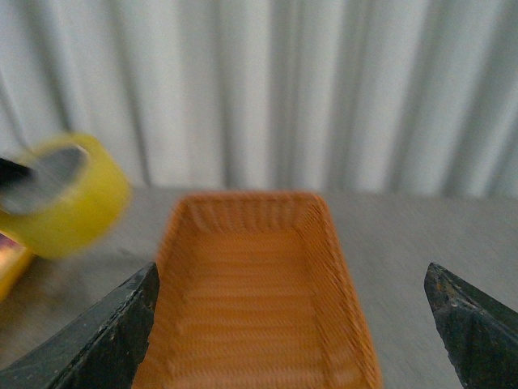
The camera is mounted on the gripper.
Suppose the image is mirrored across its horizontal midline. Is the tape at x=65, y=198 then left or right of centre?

left

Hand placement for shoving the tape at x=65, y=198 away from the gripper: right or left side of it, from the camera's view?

right

